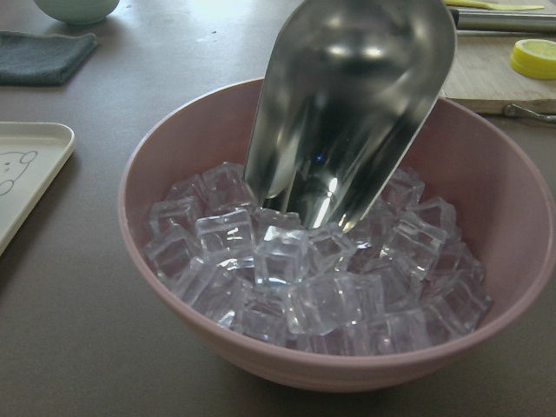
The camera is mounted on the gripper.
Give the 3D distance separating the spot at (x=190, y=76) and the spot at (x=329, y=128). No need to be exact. The distance is about 31 cm.
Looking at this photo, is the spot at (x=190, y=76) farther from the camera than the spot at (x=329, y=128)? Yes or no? yes
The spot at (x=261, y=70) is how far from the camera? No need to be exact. 49 cm from the camera.
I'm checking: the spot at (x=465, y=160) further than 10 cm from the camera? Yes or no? yes
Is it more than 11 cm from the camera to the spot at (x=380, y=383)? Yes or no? yes
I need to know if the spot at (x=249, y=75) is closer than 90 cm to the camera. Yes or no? yes
